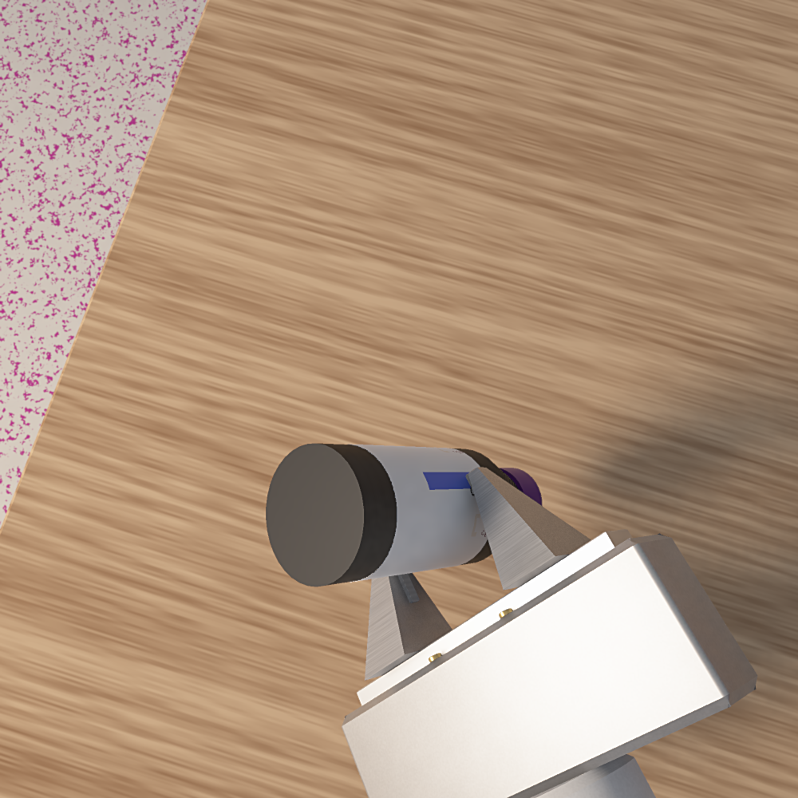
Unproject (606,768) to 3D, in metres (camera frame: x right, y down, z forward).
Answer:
(0.061, 0.108, 0.231)

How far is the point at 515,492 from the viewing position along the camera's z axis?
268 millimetres

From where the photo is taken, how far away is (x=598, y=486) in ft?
1.226

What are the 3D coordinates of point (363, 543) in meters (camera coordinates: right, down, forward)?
(-0.010, 0.043, 0.233)

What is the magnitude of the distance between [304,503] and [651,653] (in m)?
0.111

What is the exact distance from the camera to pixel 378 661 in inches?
11.00

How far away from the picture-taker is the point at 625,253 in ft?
1.296

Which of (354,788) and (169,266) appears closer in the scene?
(354,788)

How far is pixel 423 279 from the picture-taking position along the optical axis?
391 millimetres

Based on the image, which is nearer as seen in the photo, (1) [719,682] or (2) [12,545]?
(1) [719,682]

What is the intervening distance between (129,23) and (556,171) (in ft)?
3.862

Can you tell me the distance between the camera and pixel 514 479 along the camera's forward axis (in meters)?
0.318

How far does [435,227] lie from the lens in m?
0.396

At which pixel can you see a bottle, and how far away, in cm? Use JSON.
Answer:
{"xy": [378, 511], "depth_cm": 23.7}

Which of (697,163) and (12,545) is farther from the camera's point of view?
(697,163)

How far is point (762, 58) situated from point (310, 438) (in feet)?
1.015

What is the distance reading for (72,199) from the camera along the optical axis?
4.139 feet

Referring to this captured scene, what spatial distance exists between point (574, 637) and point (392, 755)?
87 millimetres
